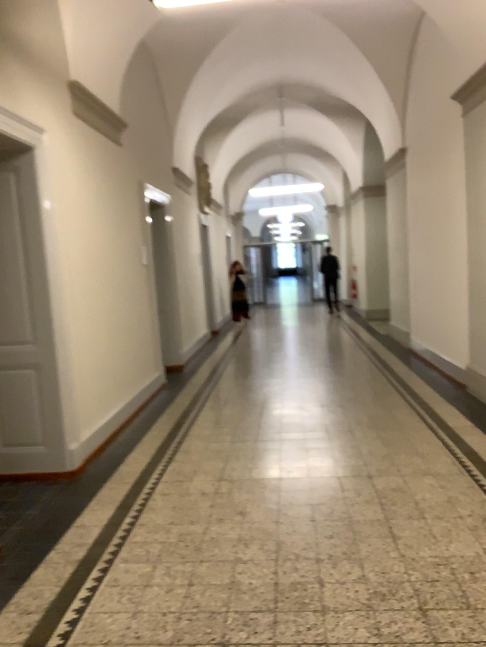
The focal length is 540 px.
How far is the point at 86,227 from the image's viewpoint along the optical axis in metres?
4.58

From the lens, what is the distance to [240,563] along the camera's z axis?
263 cm

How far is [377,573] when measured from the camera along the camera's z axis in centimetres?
249

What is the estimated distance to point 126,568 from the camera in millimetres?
2664

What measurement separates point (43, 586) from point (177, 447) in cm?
188

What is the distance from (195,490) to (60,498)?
889mm

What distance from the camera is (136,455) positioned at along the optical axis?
14.0 ft

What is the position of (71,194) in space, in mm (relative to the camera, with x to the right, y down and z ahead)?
(-1380, -1014, 4336)

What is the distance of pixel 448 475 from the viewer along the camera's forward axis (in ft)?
11.6

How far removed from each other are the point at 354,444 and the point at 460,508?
1175 mm

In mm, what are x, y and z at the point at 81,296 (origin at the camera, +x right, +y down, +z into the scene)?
(-1330, -212, 4438)

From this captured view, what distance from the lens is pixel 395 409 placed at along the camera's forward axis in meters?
4.99

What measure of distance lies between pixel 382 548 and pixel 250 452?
1606 millimetres

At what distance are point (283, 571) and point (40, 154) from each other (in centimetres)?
305

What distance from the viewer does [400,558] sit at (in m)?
2.61

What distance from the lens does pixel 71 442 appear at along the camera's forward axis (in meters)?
4.03

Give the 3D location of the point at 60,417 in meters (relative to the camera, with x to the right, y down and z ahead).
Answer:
(-1.33, 0.69, 3.94)

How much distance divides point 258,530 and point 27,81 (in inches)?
128
